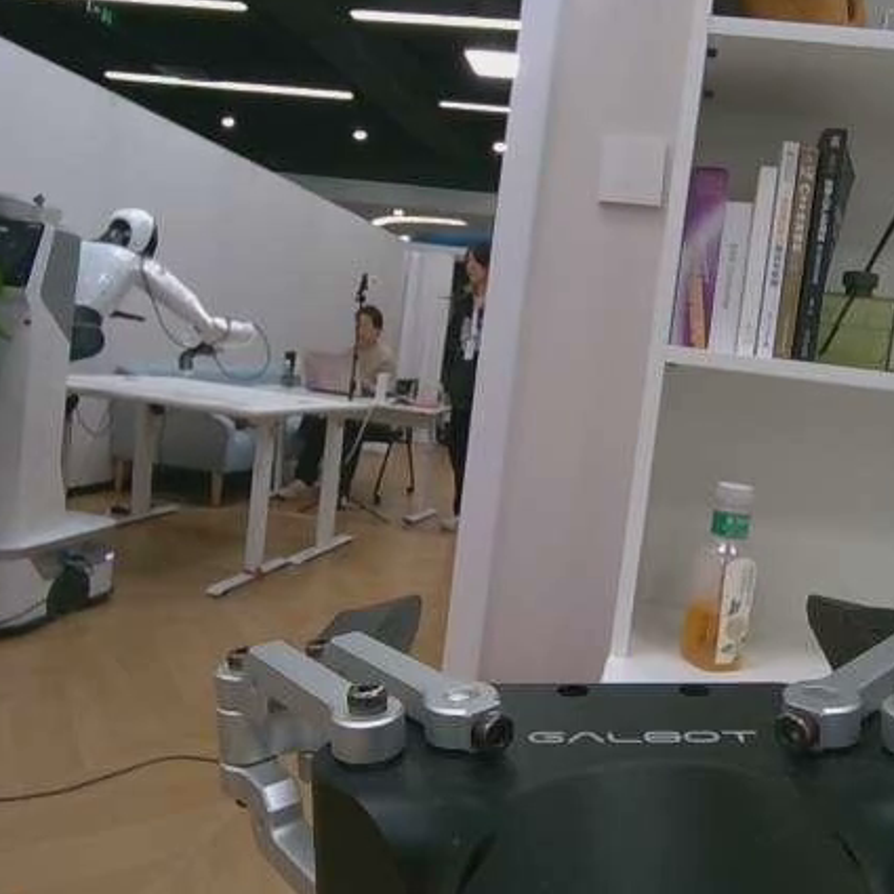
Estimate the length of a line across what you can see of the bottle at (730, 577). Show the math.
Real size ≈ 6.8 cm
Endpoints: (692, 571), (754, 582)
Size in pixels = √((754 − 692)² + (582 − 571)²) = 63 px
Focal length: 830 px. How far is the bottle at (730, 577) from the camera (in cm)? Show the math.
Distance = focal length × real size / size in pixels = 830 × 6.8 / 63 = 89.6 cm
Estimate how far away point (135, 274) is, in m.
2.94
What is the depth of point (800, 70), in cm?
92.0
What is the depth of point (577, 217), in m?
1.14
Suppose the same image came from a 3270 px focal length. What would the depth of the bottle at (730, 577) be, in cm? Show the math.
Distance = focal length × real size / size in pixels = 3270 × 6.8 / 63 = 353.0 cm
